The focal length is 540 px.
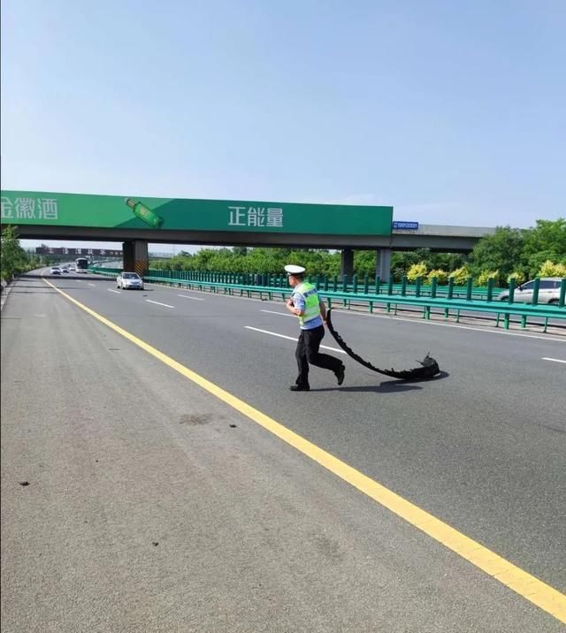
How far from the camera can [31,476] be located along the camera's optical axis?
4121 millimetres

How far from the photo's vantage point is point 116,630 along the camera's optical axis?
2.43m

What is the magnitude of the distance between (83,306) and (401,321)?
12.5 m

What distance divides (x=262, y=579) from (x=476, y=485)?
206cm

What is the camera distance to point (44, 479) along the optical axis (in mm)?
4074

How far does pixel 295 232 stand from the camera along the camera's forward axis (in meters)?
56.2

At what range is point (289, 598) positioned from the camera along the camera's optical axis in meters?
2.71

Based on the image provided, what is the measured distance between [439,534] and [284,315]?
55.0 feet

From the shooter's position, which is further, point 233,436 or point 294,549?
point 233,436

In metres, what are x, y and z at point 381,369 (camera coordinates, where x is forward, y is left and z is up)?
(8.62, -1.58, -0.86)

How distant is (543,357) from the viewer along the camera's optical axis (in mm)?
10773

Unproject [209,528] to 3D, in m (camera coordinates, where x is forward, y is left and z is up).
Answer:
(3.41, 0.47, -1.34)

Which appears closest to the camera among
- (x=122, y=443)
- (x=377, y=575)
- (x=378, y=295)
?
(x=377, y=575)

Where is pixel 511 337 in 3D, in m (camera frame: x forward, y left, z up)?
(14.56, -6.18, -0.56)

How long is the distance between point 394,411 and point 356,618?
3954 mm

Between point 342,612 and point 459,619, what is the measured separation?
56 centimetres

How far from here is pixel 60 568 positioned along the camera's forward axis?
9.53 ft

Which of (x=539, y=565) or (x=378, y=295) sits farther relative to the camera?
(x=378, y=295)

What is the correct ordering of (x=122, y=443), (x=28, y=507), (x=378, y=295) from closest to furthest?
1. (x=28, y=507)
2. (x=122, y=443)
3. (x=378, y=295)

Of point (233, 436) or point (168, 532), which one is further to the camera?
point (233, 436)

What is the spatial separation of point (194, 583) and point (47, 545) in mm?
969

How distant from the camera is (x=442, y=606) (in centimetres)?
268

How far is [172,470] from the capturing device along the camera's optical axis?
14.3 feet
